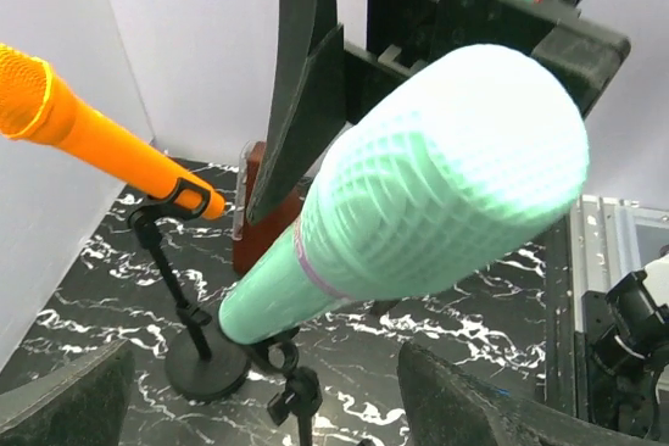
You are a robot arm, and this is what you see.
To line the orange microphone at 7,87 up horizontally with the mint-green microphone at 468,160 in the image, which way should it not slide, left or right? left
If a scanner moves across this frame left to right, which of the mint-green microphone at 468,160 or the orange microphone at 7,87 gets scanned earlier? the orange microphone
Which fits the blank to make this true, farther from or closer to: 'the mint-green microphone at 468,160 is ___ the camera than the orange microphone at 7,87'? closer to
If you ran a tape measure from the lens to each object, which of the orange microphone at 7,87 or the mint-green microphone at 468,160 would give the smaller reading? the mint-green microphone
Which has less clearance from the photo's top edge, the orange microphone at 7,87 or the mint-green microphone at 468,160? the orange microphone
